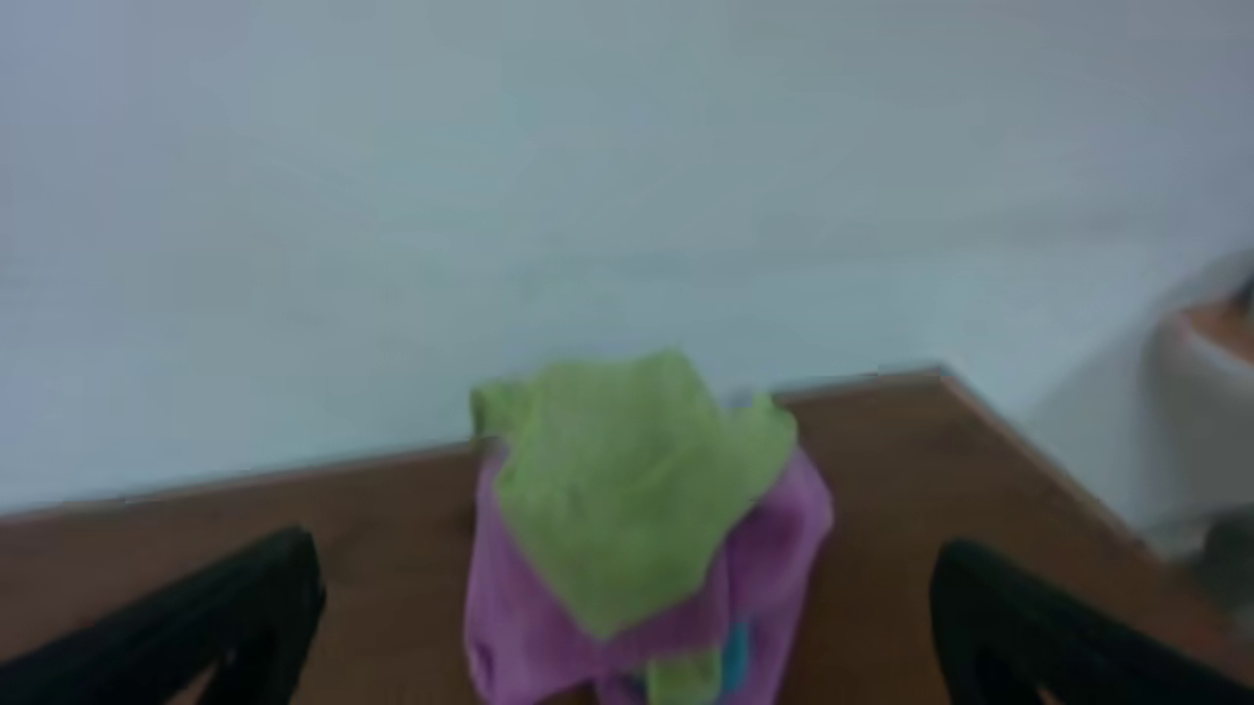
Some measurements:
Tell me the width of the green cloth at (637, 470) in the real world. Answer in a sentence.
It measures about 16.0 centimeters.
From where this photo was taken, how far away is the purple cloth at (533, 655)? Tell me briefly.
33.8 centimeters.
